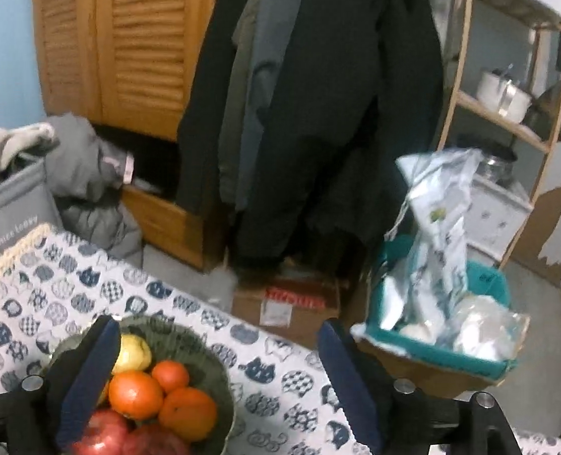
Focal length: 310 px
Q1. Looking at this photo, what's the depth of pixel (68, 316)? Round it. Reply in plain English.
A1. The distance from the camera to pixel (68, 316) is 0.38 meters.

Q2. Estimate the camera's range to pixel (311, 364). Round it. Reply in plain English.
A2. Pixel (311, 364) sits 0.38 meters from the camera.

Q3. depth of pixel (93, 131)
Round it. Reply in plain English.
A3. Along the camera's viewing axis, pixel (93, 131) is 0.74 meters out.

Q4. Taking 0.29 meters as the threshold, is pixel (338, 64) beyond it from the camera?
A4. Yes

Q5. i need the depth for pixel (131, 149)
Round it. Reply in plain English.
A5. The z-distance from the camera to pixel (131, 149) is 0.95 meters.

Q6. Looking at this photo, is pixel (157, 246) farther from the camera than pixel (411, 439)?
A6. Yes

